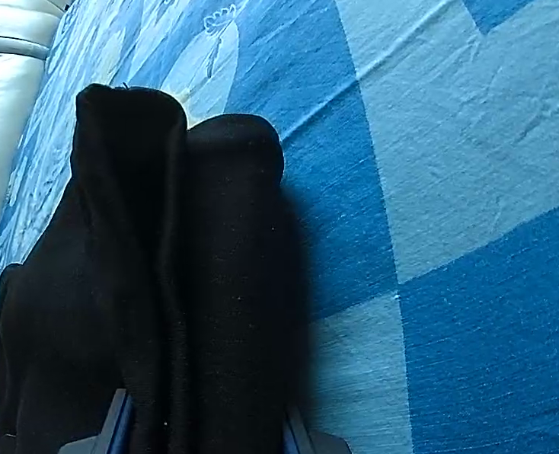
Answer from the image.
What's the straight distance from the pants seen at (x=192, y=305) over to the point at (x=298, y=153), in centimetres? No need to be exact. Around 6 cm.
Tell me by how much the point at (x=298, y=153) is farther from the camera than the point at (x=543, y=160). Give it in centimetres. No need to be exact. Around 6 cm.
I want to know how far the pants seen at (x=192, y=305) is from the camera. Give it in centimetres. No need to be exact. Around 11 cm.
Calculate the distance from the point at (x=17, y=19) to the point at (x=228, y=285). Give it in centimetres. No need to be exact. Around 175 cm.
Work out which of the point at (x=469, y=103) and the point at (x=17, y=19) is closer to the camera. The point at (x=469, y=103).
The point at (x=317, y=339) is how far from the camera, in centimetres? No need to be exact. Around 11 cm.
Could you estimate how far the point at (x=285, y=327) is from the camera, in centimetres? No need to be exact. Around 11 cm.
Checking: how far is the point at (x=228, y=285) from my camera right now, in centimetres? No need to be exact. Around 11 cm.
